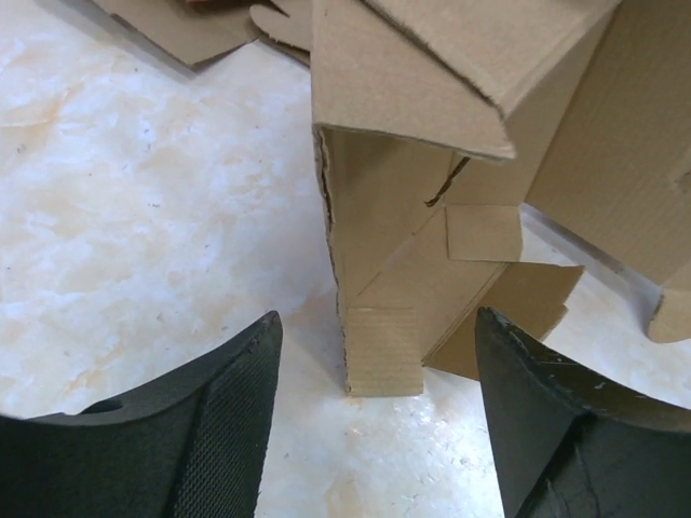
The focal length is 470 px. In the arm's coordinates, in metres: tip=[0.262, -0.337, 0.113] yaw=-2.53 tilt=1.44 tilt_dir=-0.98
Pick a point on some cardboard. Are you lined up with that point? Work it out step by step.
Cardboard: pixel (683, 178)
Going straight down, the gripper lands at: (381, 319)
Offset right in the picture ≈ 0.134 m
Offset up in the picture ≈ 0.076 m
Picture right, in the arm's axes = (cos(yaw), sin(yaw)) = (cos(-2.53), sin(-2.53)) = (-0.819, -0.574)
Picture up, in the arm's axes = (-sin(yaw), cos(yaw)) = (0.574, -0.819)
Move = offset right * picture right + offset up * picture up = 0.134 * (-0.819, -0.574) + 0.076 * (0.574, -0.819) = (-0.066, -0.139) m
Goal = tip + move = (0.262, -0.337) + (-0.066, -0.139) = (0.196, -0.476) m
Length of the move = sqrt((-0.066)^2 + (-0.139)^2) = 0.154 m
Lined up (within 0.02 m)? 0.154 >= 0.02, so no
